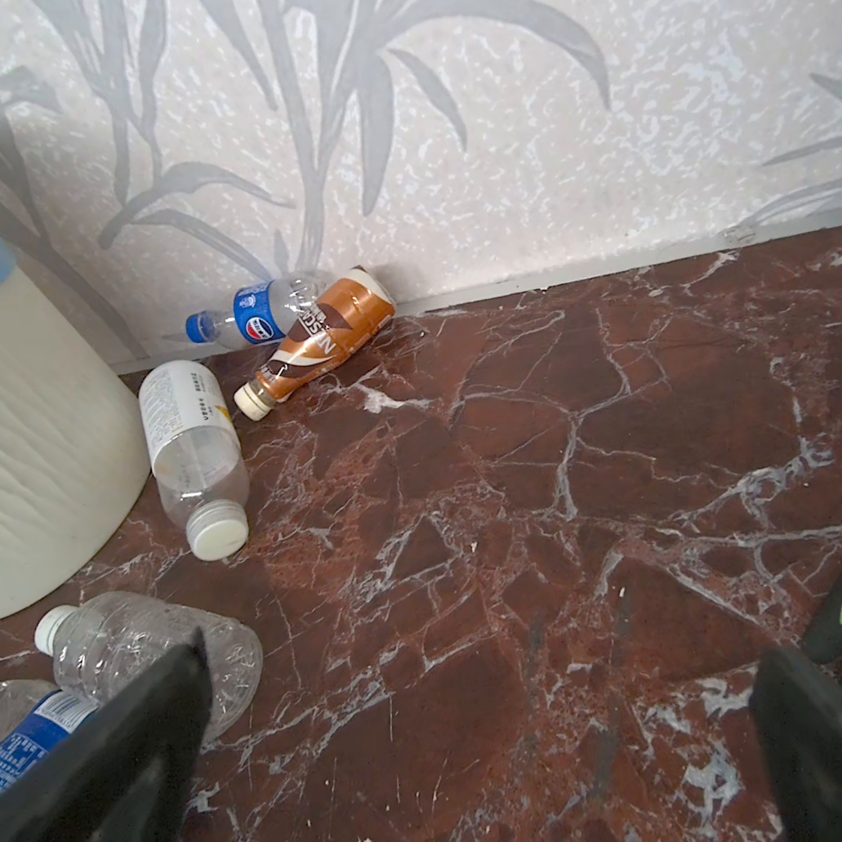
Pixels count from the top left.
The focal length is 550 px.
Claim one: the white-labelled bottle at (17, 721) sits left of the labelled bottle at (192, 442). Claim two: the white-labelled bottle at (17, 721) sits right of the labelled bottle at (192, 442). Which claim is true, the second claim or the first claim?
the first claim
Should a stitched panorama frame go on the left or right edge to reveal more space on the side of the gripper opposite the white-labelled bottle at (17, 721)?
right
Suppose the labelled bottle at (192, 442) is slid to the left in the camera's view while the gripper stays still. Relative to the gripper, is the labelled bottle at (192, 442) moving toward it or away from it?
away from it
